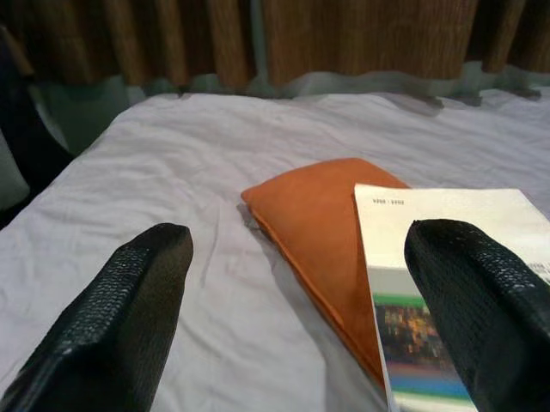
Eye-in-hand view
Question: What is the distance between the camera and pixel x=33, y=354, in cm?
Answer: 5.8 centimeters

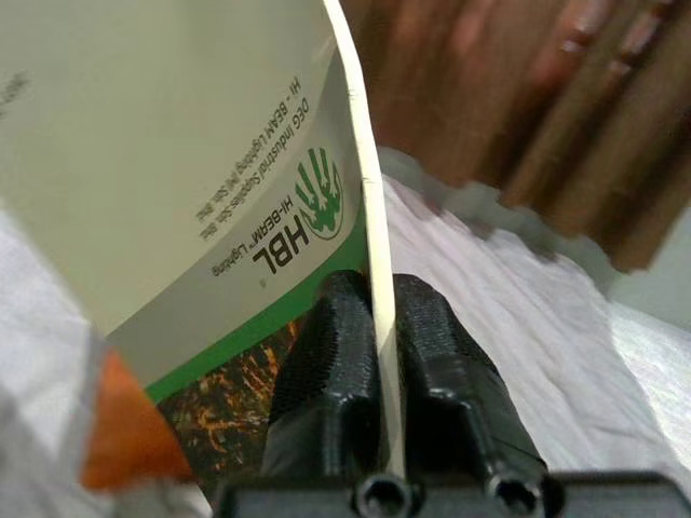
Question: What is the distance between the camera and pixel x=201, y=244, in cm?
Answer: 14.9 centimeters

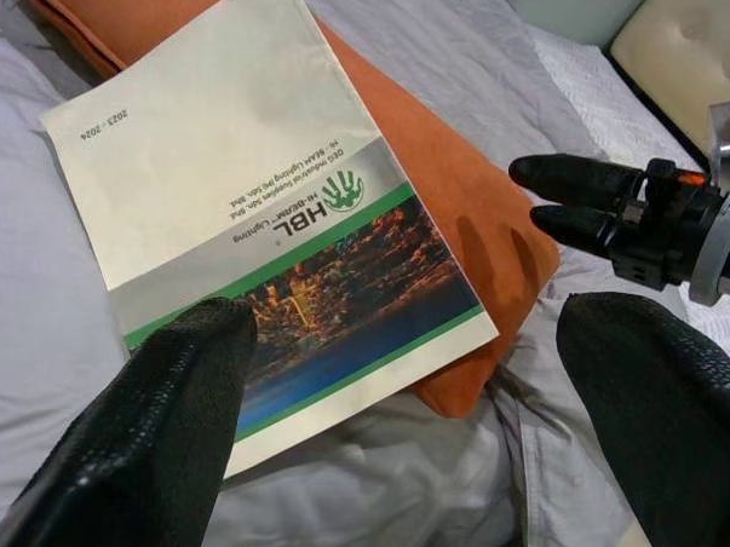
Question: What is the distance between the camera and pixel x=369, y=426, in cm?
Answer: 34.7 centimeters

